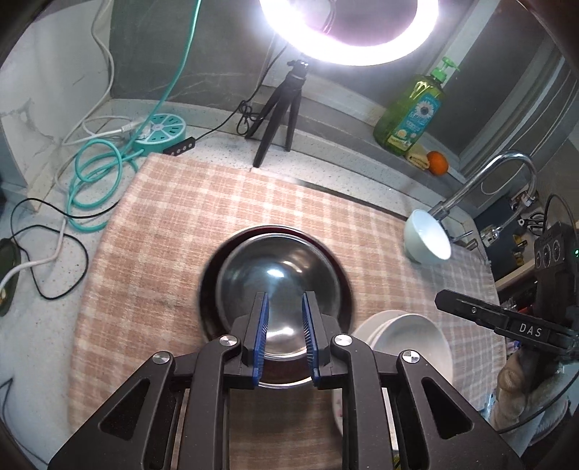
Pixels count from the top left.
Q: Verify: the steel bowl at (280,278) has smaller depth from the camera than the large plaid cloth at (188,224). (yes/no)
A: yes
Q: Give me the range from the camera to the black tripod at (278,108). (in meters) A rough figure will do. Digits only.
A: 0.33
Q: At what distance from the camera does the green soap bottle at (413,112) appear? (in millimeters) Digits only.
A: 370
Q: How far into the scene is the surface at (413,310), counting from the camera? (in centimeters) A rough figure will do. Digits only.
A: 31
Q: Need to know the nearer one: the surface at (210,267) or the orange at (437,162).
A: surface at (210,267)
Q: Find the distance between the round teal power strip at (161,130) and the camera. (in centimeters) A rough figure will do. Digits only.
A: 34
